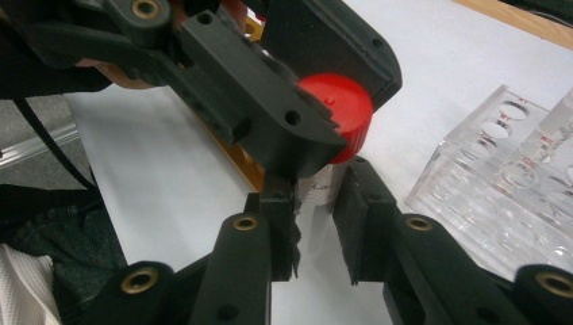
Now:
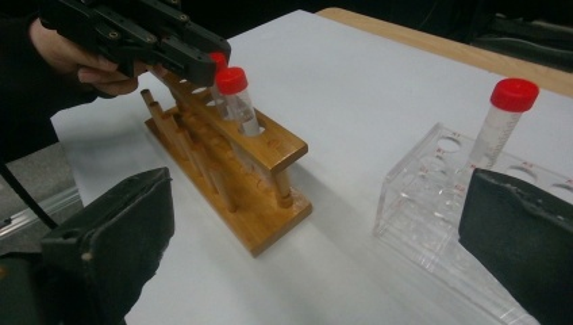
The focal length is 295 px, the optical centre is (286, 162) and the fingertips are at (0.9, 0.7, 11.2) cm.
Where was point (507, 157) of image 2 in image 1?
out of view
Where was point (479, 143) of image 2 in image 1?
[555, 115]
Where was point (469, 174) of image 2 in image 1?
[538, 145]
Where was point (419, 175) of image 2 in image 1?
[478, 141]
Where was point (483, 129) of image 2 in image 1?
[563, 102]
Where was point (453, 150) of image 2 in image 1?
[519, 118]
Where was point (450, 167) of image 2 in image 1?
[515, 136]
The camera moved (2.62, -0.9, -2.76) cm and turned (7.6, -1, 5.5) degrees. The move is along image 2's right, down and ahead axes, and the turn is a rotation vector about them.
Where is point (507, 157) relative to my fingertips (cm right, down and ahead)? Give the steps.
Match in image 1: out of view, so can't triangulate
Estimated depth ~ 20.4 cm
Right of the camera ~ 15.5 cm
Down from the camera ~ -0.3 cm
From the fingertips = (right, down, depth) - fingertips = (15.5, -0.3, 20.4) - (0.9, 0.7, 11.2) = (14.6, -1.0, 9.2) cm
Between the fingers? no
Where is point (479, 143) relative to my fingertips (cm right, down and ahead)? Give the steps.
Match in image 1: (555, 115)
Lens distortion: small
With the camera's turn undone = (555, 115) rotated by (-7.6, 1, -5.5) degrees = (556, 128)
Disparity in x = 556 - 479 = 77 px
Pixels from centre = 556 - 286 = 270 px
Depth = (focal length * move right - pixels from centre * move ahead) / disparity = (295 * 2.62 - 270 * (-2.76)) / 77 = (772.9 - (-745.2)) / 77 = 1518.1 / 77 = 19.7 cm
Right of the camera = (x - centre x) * depth / focal length = (479 - 286) * 19.7 / 295 = 12.9 cm
Down from the camera = (y - centre y) * depth / focal length = (143 - 162) * 19.7 / 295 = -1.3 cm
From the fingertips = (right, down, depth) - fingertips = (12.9, -1.3, 19.7) - (0.9, 0.7, 11.2) = (12.0, -2.0, 8.5) cm
Between the fingers? no
